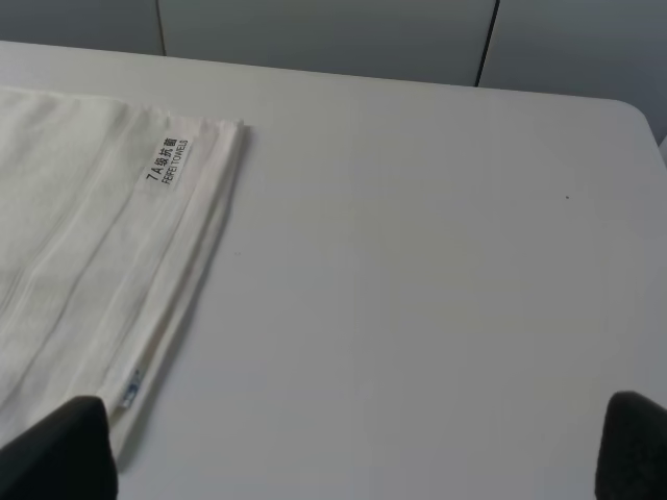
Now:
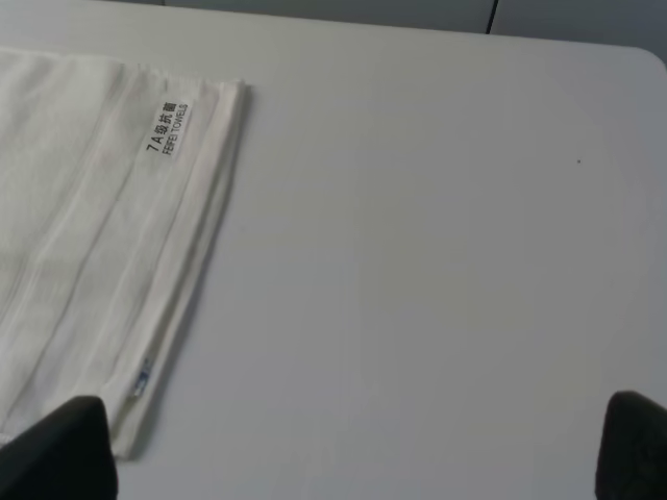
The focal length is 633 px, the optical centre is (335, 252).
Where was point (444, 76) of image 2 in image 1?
[433, 122]
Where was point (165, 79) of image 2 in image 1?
[166, 118]
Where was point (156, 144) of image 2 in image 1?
[156, 174]
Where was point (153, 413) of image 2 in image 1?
[143, 423]
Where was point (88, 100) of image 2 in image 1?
[90, 134]
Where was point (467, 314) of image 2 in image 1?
[463, 332]
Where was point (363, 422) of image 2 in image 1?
[360, 435]
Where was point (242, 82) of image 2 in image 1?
[241, 123]
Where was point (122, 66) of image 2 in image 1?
[125, 105]
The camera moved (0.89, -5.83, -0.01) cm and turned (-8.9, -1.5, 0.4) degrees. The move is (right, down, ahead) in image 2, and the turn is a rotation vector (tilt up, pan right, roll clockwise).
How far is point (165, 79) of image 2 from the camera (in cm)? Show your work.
In image 1: (166, 118)
Lens distortion: small
With the camera's turn undone = (166, 118) rotated by (8.9, 1.5, -0.4) degrees = (175, 13)
Parallax in y = 13 - 79 = -66 px
Pixels from centre = 13 - 252 = -239 px
Depth = (focal length · move down - pixels from centre · move ahead) / parallax = (633 · (-5.83) - (-239) · (-0.01)) / (-66) = (-3690.39 - 2.39) / (-66) = -3692.78 / (-66) = 56.0 cm
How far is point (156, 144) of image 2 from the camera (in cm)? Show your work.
In image 1: (156, 174)
Lens distortion: small
With the camera's turn undone = (156, 174) rotated by (8.9, 1.5, -0.4) degrees = (168, 74)
Parallax in y = 74 - 144 = -70 px
Pixels from centre = 74 - 252 = -178 px
Depth = (focal length · move down - pixels from centre · move ahead) / parallax = (633 · (-5.83) - (-178) · (-0.01)) / (-70) = (-3690.39 - 1.78) / (-70) = -3692.17 / (-70) = 52.7 cm
